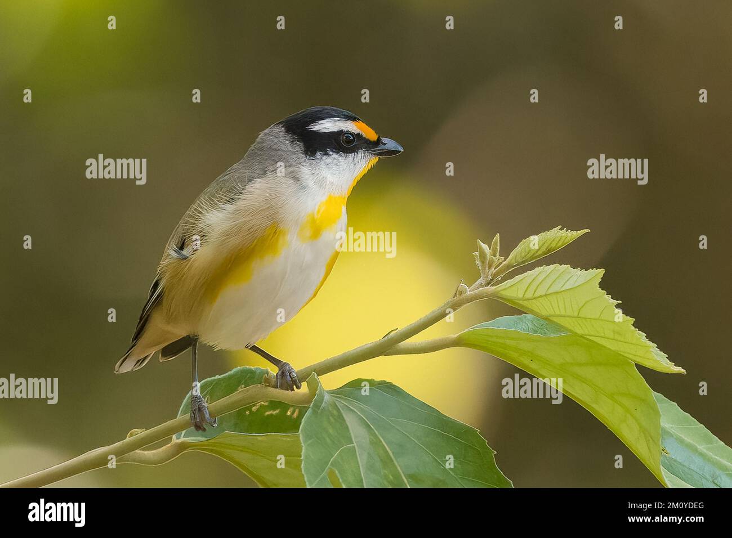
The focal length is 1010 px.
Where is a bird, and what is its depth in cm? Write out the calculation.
Pixel: (257, 245)
Opposite edges: (123, 372), (353, 115)
Apparent size = sqrt((353 - 123)^2 + (372 - 115)^2) = 345 px
Physical size ≈ 10.4 cm
Depth = focal length * physical size / apparent size = 1010 * 10.4 / 345 = 30.4 cm
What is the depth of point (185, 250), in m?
0.304
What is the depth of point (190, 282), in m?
0.299
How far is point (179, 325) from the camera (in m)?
0.308
